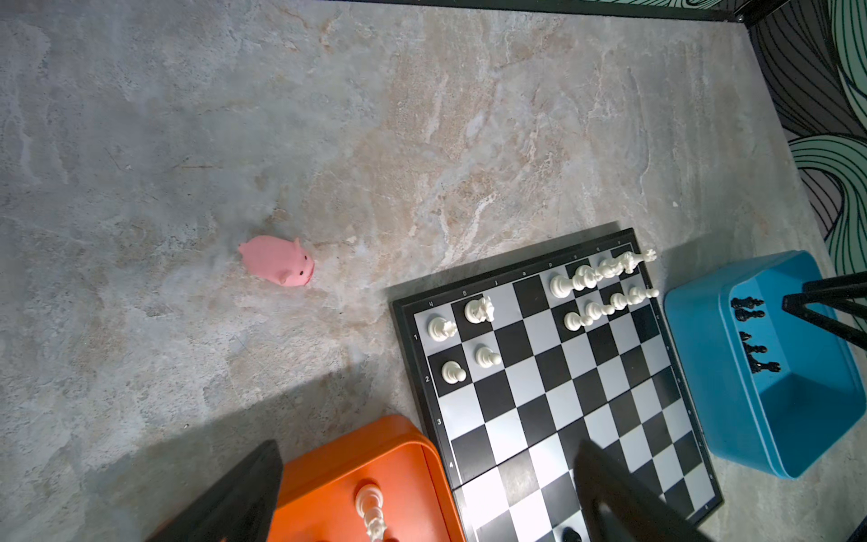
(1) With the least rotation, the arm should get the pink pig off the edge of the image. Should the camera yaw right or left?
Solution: right
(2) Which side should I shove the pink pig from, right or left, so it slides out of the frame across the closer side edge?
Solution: right
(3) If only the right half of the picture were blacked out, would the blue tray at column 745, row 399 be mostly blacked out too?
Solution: yes
